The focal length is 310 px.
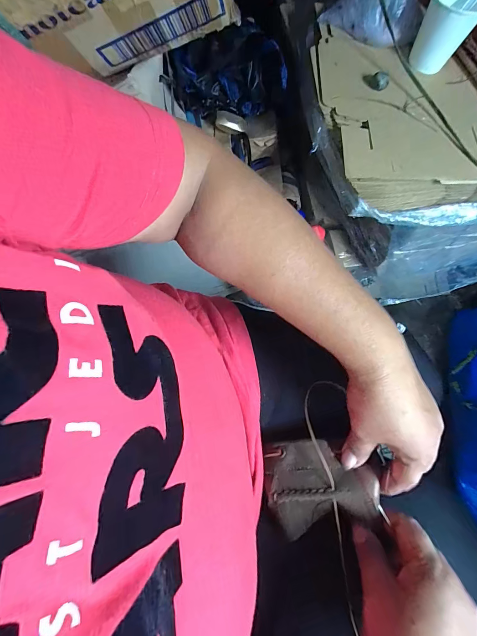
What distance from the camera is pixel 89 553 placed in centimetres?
14.5

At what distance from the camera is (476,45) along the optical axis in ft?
1.176

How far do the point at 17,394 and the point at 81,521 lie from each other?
5.6cm

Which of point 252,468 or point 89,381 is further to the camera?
point 252,468

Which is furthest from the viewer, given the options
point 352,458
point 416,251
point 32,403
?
point 416,251

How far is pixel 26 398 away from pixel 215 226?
138 mm

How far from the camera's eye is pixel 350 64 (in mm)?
376

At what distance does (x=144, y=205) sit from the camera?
0.575ft

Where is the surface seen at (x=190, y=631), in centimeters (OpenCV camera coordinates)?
(-2.0, 14.3, 18.2)

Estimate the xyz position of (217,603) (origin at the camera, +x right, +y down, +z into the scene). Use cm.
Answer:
(-0.8, 15.1, 20.6)

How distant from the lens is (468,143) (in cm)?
35.5

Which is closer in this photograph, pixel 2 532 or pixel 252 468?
pixel 2 532

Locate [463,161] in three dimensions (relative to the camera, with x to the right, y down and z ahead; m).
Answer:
(0.293, -0.206, 0.346)

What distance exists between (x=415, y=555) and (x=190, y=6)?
22.03 inches

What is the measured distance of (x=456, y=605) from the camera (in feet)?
0.751

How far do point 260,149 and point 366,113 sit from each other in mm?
182

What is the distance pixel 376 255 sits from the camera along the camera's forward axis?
53.8cm

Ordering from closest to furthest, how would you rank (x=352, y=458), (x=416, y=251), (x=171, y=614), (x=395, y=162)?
(x=171, y=614)
(x=352, y=458)
(x=395, y=162)
(x=416, y=251)

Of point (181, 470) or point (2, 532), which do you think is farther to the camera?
point (181, 470)

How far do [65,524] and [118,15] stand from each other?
434mm

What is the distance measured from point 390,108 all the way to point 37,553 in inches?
20.45

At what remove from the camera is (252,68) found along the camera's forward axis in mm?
404

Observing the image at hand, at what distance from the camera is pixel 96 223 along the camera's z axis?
16.6 cm
